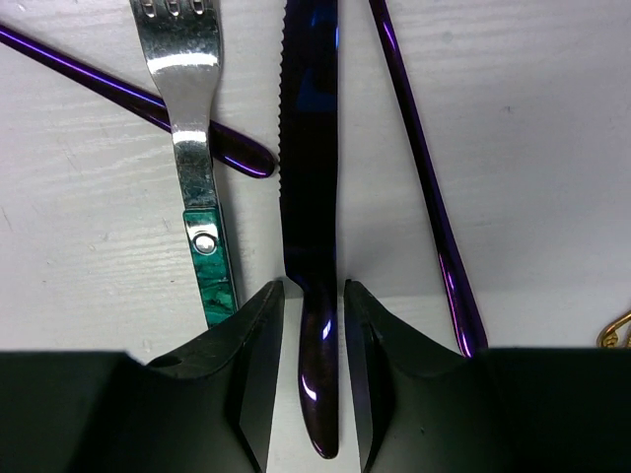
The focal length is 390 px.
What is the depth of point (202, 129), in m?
0.122
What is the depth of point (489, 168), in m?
0.129
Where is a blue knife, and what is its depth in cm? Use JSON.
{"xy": [311, 148], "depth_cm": 12.3}
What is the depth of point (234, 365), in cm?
7.2
